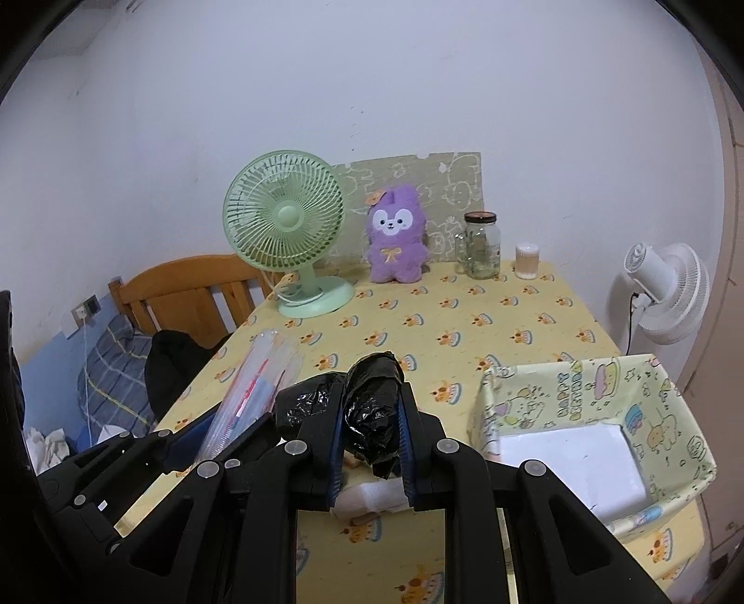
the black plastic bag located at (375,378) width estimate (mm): 20
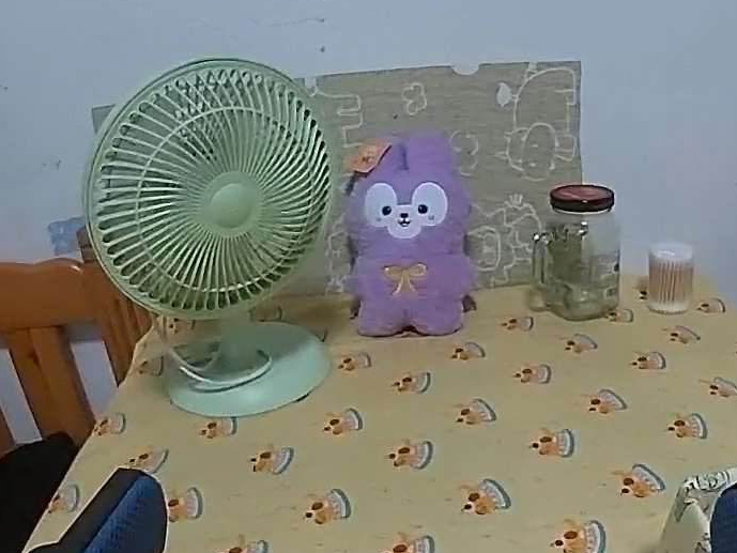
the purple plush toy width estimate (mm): 124
